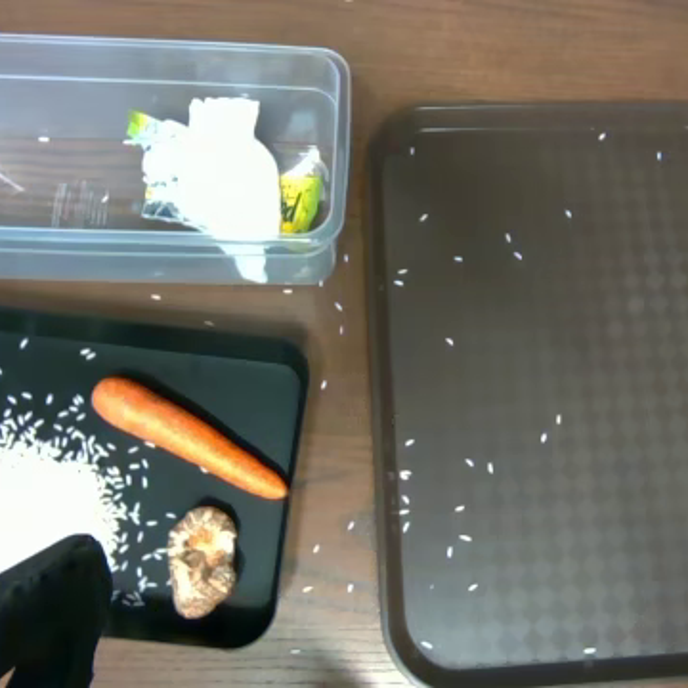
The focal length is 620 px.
- how far is the black tray @ (572, 193) off the gripper centerline, left or right, in centimeters? Round it.
- right: 13cm
